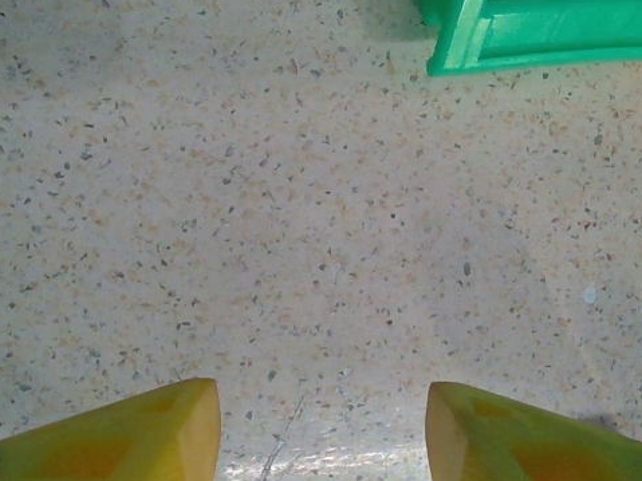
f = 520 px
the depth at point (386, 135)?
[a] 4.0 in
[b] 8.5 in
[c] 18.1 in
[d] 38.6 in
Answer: [b] 8.5 in
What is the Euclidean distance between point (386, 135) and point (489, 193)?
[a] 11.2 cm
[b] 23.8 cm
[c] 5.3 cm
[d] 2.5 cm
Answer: [c] 5.3 cm
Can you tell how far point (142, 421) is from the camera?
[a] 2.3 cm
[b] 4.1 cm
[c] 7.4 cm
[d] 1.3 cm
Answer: [c] 7.4 cm
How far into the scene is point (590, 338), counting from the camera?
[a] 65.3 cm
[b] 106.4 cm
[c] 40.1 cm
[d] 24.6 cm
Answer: [d] 24.6 cm
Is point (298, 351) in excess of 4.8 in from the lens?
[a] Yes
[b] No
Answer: [a] Yes
